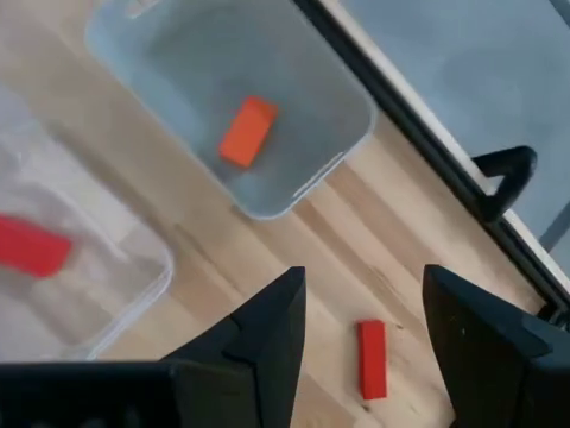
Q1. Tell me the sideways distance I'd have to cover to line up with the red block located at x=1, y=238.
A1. Should be 262 mm to the left.

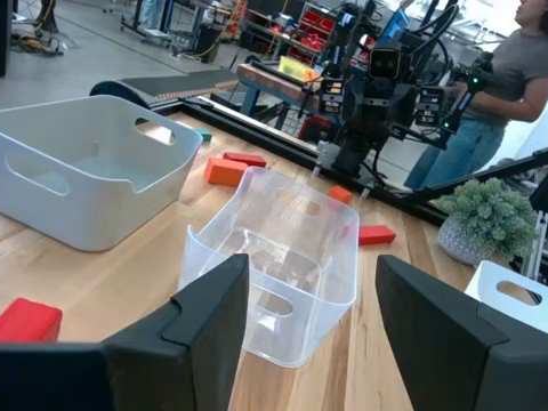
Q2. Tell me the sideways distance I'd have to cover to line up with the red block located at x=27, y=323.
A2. Should be 166 mm to the left.

